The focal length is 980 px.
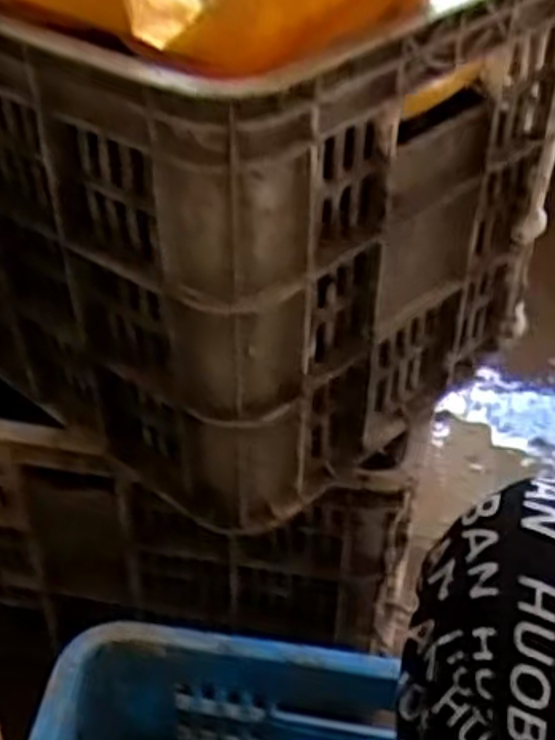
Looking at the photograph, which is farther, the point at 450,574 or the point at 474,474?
the point at 474,474

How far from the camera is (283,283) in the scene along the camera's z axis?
531 mm

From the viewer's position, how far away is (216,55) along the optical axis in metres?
0.486

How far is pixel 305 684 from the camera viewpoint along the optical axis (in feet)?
1.903

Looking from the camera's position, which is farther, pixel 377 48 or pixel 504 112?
pixel 504 112

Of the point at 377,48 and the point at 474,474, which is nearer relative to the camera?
the point at 377,48

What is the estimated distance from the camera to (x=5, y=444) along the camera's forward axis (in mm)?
715

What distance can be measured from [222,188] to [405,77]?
0.358 feet

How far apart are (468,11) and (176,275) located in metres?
0.193

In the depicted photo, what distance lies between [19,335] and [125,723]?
0.286m

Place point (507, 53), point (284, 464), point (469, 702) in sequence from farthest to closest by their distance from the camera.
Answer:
point (284, 464), point (507, 53), point (469, 702)

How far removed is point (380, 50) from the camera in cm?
47.1

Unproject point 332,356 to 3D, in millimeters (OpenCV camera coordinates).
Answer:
(33, -7, 608)

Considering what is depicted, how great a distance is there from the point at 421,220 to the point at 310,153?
0.125 metres

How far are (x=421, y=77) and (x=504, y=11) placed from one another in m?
0.054

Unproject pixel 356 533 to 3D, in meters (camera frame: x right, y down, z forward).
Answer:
(0.058, 0.121, 0.719)

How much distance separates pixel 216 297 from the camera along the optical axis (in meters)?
0.528

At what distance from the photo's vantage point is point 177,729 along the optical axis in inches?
25.22

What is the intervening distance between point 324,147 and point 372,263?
10.0cm

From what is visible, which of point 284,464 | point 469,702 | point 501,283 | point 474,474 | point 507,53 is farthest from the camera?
point 474,474

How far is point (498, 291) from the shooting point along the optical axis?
2.331 feet

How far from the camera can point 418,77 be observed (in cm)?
51.3

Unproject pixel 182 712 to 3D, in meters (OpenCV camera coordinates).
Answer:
(-0.063, 0.228, 0.631)
